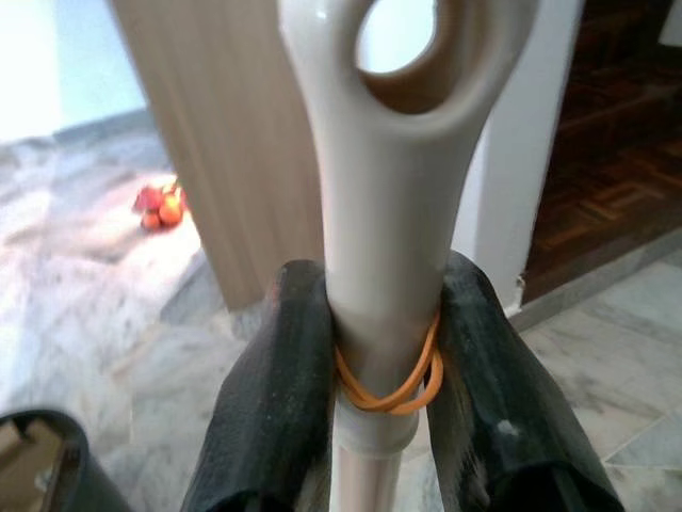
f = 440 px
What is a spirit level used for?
A spirit level is used to check whether a surface is perfectly horizontal or vertical.

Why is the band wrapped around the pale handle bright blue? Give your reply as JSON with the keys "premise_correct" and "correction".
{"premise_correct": false, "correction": "The band around the handle is orange, not blue."}

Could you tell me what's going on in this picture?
Two dark gripper fingers are around a cream plastic handle with a hole near its top and an orange band around it, above a marble-look floor indoors.

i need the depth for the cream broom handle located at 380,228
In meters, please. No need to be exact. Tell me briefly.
Close to 0.06 m.

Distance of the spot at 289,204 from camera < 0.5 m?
no

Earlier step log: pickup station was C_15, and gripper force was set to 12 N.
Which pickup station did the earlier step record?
Station C_15

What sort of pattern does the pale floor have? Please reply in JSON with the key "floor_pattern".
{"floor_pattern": "grey and white marble-like veining"}

